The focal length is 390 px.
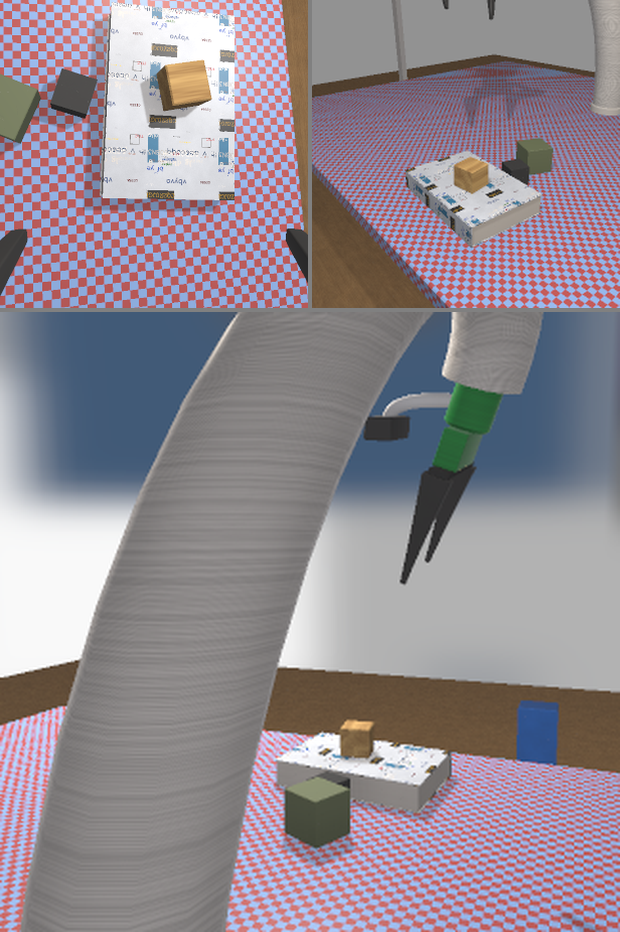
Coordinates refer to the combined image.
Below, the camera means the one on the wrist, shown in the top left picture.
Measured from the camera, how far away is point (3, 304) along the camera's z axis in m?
0.398

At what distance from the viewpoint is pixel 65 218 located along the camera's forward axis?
0.413m

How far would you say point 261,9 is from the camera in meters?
0.470

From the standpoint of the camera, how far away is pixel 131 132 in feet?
1.295

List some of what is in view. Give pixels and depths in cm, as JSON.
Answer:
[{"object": "block", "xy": [74, 94], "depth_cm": 38.2}, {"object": "cube", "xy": [183, 85], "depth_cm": 36.7}, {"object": "book", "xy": [138, 117], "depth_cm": 39.7}]

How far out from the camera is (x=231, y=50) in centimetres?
42.1

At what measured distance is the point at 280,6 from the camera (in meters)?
0.475
